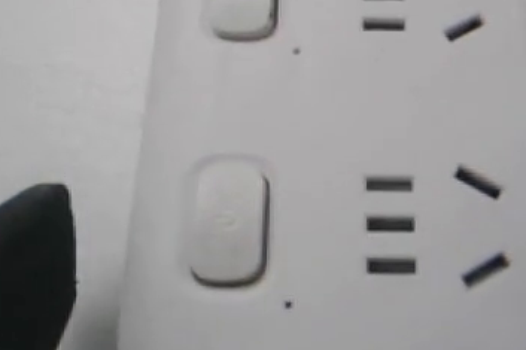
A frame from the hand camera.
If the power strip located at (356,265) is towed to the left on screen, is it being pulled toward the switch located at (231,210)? yes
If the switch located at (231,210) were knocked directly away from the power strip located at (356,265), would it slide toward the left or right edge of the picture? left
